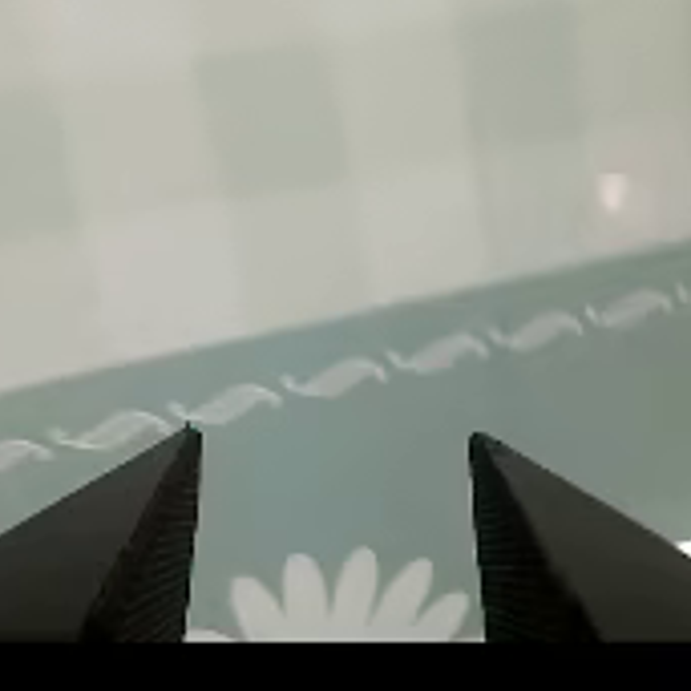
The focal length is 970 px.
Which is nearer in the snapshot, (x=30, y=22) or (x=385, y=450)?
(x=30, y=22)

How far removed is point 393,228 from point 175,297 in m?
0.070

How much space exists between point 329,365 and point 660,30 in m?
0.151

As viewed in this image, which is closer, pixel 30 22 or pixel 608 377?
pixel 30 22

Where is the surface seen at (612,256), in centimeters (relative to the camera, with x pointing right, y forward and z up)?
(8.9, 32.4, 3.0)

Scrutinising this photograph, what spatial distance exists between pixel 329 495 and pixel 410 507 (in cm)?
2.9

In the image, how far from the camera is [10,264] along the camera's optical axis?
0.269 meters

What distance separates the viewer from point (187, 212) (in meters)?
0.279

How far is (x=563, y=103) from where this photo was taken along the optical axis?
0.304 meters

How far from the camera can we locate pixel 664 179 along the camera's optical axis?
322 millimetres

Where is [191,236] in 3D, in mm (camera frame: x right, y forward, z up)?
(-44, 281, 32)

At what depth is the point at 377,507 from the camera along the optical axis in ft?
1.053

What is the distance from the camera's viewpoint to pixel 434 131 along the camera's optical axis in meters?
0.294

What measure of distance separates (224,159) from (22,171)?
0.055 meters

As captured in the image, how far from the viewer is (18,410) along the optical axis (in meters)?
0.280

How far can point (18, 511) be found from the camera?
0.287 meters

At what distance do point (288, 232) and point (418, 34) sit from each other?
7.0 centimetres

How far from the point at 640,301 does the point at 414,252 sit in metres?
0.086

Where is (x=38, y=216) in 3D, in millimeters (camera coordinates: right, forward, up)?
(-85, 267, 36)

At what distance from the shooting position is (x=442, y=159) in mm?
298

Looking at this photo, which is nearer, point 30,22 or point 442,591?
point 30,22
